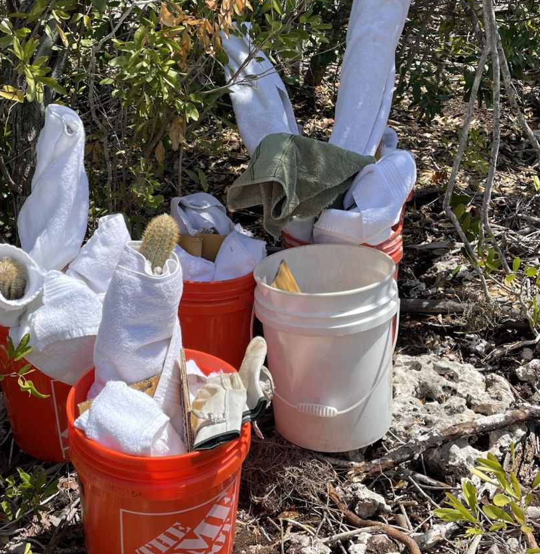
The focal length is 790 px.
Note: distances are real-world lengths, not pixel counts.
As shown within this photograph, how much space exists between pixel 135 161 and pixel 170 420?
1.43m

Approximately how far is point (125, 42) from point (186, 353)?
973 millimetres

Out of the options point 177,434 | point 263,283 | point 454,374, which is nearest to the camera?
point 177,434

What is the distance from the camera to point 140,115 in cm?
261

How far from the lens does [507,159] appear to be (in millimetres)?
4281

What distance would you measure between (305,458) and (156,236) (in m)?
0.97

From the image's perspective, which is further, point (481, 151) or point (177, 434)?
point (481, 151)

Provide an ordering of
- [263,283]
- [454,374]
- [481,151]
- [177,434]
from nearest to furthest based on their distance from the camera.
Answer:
[177,434] → [263,283] → [454,374] → [481,151]

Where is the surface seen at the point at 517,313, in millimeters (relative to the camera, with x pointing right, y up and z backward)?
(952, -141, -3085)

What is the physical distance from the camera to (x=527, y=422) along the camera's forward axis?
2702 mm

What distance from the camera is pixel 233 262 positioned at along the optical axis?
2.71m

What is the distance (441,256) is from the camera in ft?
11.5

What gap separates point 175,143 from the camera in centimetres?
274

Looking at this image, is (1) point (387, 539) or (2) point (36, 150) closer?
(1) point (387, 539)

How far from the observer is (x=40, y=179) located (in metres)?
2.50

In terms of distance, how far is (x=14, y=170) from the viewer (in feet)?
9.33

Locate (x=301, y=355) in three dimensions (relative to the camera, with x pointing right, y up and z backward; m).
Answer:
(0.10, -0.24, -2.47)

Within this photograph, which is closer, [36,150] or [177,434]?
[177,434]

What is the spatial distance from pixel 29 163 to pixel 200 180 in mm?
678

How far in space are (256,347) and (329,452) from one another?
0.61 m

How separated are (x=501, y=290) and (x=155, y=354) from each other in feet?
5.86

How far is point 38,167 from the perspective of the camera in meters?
2.54

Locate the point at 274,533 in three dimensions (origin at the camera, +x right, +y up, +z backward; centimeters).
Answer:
(1, -76, -237)
